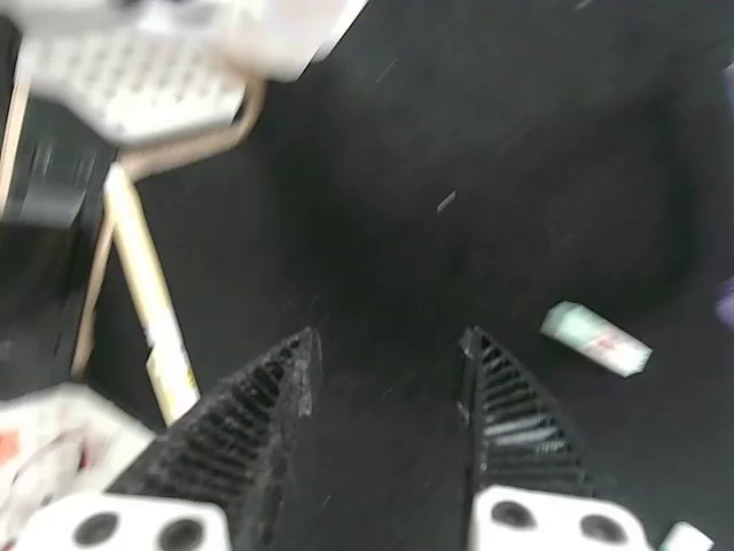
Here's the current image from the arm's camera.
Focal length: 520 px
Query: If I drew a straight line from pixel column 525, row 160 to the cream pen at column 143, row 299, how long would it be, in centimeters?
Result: They're about 21.2 cm apart.
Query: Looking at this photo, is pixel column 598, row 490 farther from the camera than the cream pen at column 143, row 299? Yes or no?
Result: No
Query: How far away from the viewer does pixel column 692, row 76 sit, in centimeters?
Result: Close to 32.9 cm.
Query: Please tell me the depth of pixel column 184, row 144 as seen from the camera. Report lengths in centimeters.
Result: I'd estimate 23.8 cm.
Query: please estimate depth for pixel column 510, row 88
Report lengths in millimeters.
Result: Roughly 283 mm from the viewpoint.
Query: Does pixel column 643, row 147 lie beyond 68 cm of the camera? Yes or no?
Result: No
